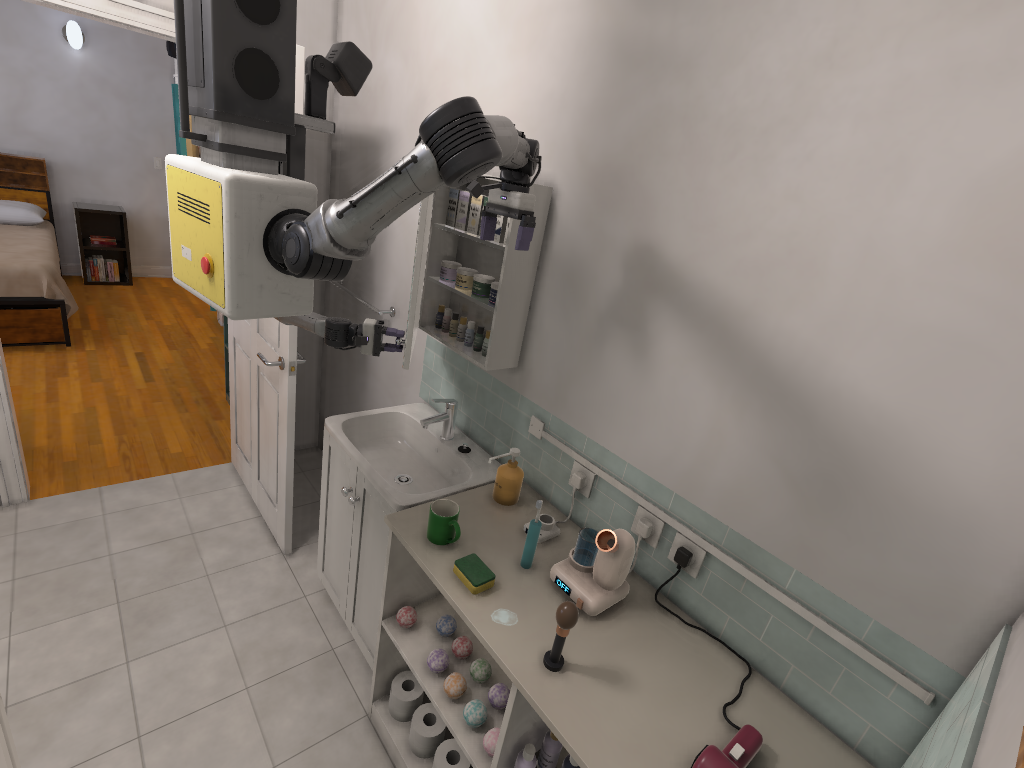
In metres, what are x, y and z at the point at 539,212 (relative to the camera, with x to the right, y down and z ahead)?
(0.079, -0.495, 1.465)

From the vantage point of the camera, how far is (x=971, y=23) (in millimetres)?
777

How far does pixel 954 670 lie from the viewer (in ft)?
2.885

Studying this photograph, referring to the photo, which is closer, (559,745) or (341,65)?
(341,65)

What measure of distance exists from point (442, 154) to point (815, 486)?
36.79 inches

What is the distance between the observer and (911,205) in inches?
33.65

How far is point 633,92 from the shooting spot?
1.231 m

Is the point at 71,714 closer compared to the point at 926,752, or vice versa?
the point at 926,752

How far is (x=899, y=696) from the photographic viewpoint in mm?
946

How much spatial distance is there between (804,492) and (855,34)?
84.6 cm

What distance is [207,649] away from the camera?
1.844 metres

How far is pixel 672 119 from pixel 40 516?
9.750ft

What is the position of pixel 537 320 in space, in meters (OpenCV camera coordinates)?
(0.079, -0.197, 1.571)

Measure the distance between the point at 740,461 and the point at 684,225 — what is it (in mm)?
551

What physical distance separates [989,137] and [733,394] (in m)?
0.582

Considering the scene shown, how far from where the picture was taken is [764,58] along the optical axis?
1.002 meters

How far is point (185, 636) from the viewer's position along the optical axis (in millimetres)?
1874

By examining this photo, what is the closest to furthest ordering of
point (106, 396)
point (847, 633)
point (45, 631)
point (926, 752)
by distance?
1. point (926, 752)
2. point (847, 633)
3. point (45, 631)
4. point (106, 396)

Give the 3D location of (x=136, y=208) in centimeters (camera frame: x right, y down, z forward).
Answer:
(-406.7, -190.1, 549.1)

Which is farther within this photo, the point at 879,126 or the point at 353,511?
the point at 353,511

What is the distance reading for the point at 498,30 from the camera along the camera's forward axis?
156.2 centimetres

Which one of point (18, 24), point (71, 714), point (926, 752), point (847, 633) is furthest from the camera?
point (18, 24)

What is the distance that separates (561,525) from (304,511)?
5.453 ft
